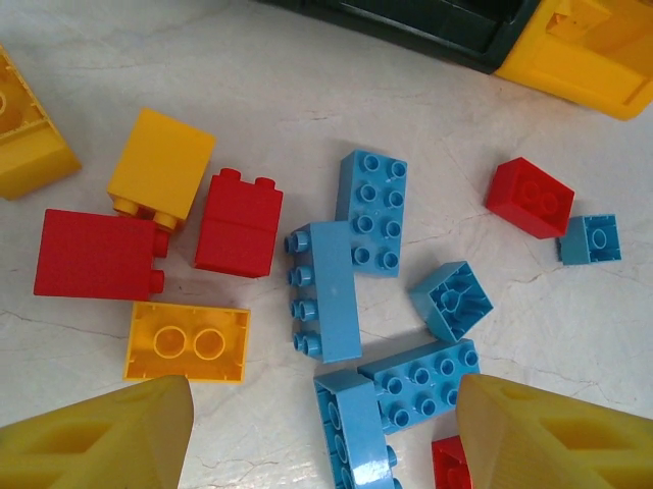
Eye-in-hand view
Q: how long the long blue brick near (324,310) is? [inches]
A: About 2.4 inches.
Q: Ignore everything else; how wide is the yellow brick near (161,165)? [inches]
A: 1.2 inches
